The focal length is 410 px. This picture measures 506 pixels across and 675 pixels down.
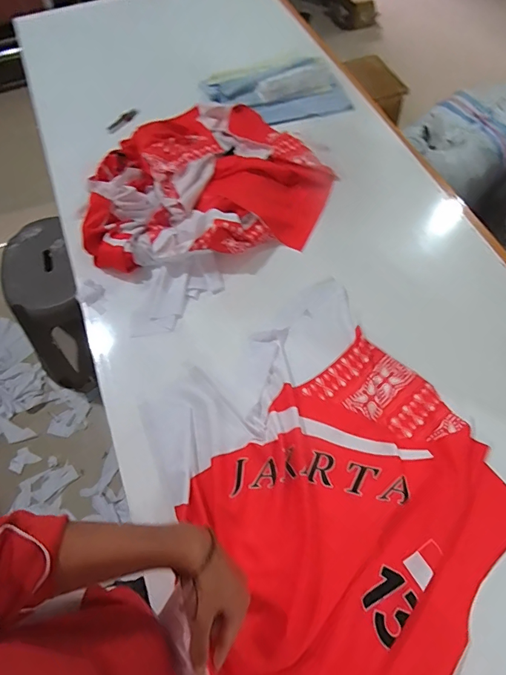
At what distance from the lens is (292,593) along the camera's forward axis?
0.533 meters

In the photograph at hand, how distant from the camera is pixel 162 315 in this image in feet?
2.438

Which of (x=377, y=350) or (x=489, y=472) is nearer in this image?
(x=489, y=472)

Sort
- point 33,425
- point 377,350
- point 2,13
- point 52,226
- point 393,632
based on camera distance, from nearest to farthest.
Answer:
point 393,632
point 377,350
point 52,226
point 33,425
point 2,13

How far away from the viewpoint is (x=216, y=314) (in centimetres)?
74.3

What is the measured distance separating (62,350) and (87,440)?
0.338m

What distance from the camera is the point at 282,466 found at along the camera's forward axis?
1.998 ft

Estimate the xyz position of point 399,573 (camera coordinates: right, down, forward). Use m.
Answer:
(0.197, 0.317, 0.547)

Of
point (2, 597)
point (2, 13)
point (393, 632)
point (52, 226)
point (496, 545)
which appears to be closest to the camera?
point (2, 597)

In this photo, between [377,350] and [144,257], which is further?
[144,257]

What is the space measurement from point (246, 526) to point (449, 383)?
393 millimetres

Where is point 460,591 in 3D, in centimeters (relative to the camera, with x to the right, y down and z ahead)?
(27.0, 33.0, 52.9)

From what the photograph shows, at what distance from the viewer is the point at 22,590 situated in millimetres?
372

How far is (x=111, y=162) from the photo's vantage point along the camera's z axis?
0.873 meters

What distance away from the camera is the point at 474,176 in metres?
1.180

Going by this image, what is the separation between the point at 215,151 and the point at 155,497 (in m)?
0.667

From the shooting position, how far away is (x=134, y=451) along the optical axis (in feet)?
2.089

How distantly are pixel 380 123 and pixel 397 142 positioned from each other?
0.065m

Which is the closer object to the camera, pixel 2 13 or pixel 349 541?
pixel 349 541

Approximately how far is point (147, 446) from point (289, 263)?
0.410 meters

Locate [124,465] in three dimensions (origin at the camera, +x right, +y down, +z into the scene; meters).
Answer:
(-0.198, 0.196, 0.627)

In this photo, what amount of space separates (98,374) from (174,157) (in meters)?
0.479

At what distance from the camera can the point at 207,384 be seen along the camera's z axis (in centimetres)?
68.8
